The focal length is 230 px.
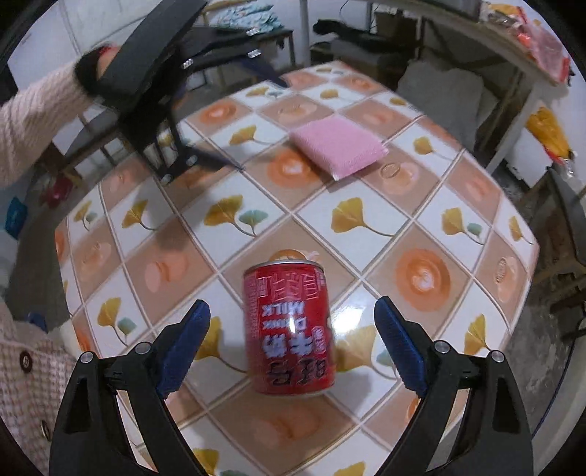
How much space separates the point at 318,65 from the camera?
17.28 inches

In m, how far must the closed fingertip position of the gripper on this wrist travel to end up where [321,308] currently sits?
0.026

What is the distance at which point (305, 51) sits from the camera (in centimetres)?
91.9

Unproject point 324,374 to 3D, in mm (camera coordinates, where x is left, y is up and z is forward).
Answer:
(-22, -83, 123)

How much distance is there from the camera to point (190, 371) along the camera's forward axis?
175mm

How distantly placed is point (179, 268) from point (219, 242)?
0.054m

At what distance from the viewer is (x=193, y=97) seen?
1335 millimetres

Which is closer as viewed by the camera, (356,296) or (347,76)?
(356,296)

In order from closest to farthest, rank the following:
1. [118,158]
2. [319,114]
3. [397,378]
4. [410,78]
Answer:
[397,378], [319,114], [410,78], [118,158]

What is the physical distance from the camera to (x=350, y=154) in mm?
238

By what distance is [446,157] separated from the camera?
0.905 feet

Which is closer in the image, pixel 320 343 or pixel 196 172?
pixel 320 343

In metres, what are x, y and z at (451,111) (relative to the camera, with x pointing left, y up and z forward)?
(-0.848, 0.687, 0.811)

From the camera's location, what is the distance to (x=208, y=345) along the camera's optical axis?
0.611 ft

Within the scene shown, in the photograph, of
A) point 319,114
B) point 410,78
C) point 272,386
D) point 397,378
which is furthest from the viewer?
point 410,78

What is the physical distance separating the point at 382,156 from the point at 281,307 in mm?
220

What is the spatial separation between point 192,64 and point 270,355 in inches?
9.27

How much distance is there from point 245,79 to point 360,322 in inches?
68.30

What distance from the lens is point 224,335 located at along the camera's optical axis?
19.0 cm

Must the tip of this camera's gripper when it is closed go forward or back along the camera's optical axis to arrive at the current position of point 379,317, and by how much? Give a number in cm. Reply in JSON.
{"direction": "back", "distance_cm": 2.5}

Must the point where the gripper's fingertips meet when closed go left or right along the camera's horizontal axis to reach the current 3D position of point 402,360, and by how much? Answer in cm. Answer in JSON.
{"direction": "right", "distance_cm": 4.5}

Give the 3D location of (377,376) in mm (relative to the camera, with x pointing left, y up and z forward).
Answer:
(-77, -120, 164)

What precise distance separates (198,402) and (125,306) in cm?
13.7

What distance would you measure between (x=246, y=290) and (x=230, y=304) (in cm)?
6.1

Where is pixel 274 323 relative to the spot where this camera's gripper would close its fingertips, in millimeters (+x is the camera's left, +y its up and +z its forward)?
(11, -14, 4)

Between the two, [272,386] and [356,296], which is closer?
[272,386]

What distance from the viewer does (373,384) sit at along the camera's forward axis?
0.529 feet
